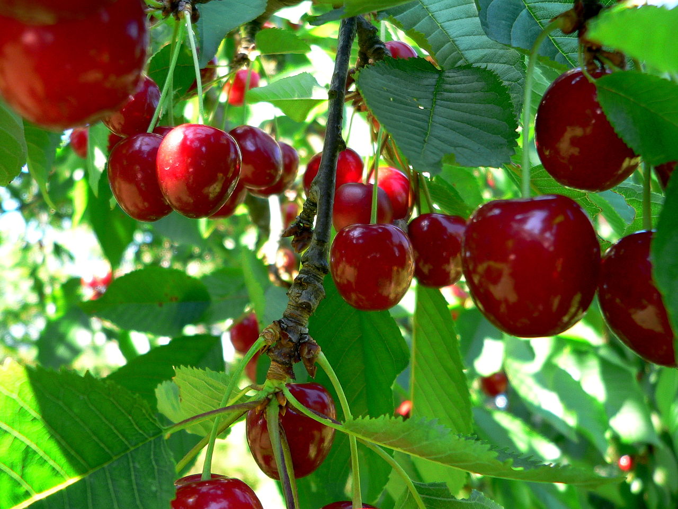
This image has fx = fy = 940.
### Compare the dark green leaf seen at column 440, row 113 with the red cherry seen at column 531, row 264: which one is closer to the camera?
The red cherry.

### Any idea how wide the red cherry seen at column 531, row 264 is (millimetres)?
About 25 millimetres.

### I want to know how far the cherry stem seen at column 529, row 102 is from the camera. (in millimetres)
About 179 millimetres.

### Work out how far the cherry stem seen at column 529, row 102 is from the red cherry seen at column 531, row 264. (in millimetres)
About 33 millimetres.

